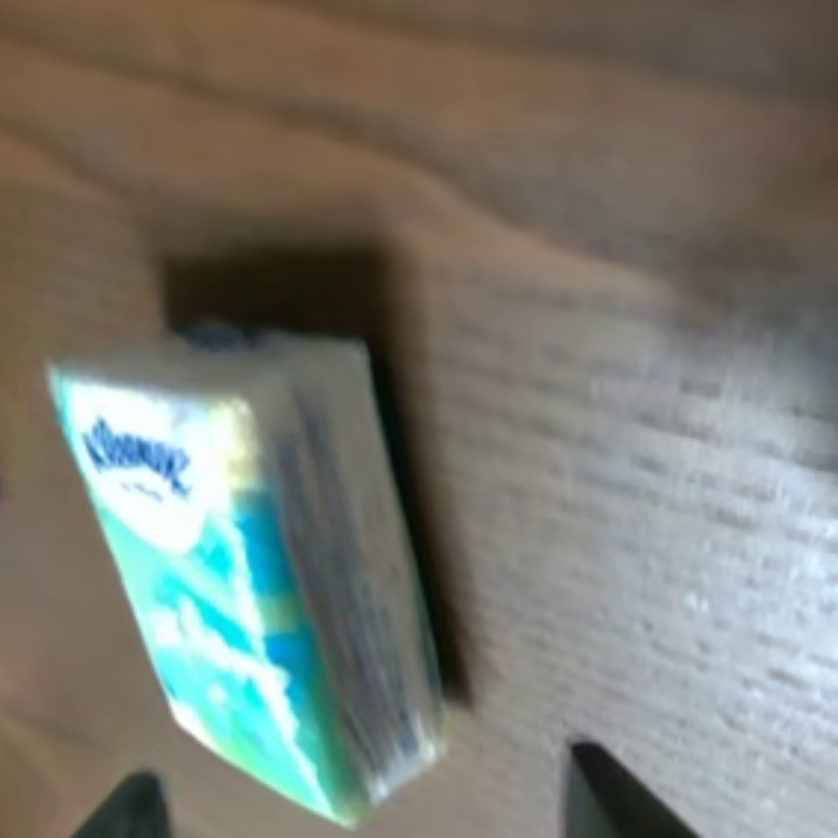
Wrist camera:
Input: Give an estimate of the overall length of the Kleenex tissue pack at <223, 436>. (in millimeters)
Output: 72 millimeters
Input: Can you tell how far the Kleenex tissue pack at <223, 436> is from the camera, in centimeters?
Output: 12.1 centimeters
